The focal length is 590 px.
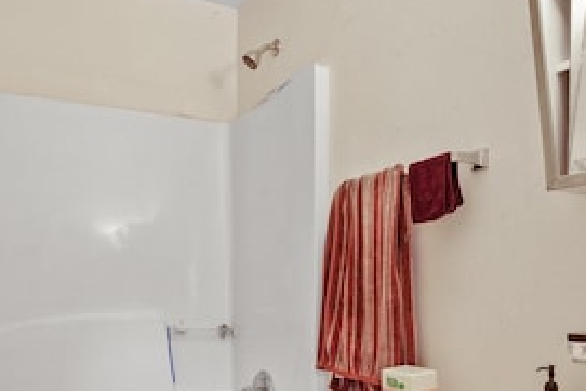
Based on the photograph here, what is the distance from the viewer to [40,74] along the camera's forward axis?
231cm

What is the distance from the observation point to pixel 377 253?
5.01ft

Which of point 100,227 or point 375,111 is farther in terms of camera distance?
point 100,227

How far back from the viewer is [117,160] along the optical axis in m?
2.33

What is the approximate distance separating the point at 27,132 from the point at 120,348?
0.85 meters

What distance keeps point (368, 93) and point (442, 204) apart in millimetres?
521

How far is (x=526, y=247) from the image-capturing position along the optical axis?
1206 mm

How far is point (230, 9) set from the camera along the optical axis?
2695 millimetres

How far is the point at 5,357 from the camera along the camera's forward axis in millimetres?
2019

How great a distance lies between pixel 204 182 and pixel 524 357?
5.24ft

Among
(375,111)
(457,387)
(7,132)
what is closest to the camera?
(457,387)

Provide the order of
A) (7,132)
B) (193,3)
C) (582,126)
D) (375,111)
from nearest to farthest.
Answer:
(582,126), (375,111), (7,132), (193,3)

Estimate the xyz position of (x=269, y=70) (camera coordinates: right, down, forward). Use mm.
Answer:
(-91, -458, 2373)

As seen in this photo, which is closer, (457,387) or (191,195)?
(457,387)

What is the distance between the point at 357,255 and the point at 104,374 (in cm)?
116

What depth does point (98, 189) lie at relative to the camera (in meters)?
2.29

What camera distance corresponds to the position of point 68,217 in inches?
87.3

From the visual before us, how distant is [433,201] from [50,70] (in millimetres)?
1640

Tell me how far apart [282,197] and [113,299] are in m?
0.77

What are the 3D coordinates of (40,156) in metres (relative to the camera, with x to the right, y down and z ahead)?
(-0.92, -0.13, 2.20)

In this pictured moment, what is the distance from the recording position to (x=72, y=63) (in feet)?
7.79

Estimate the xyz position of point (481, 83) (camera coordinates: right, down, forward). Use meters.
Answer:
(0.41, -0.24, 1.37)

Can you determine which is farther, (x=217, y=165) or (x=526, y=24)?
(x=217, y=165)
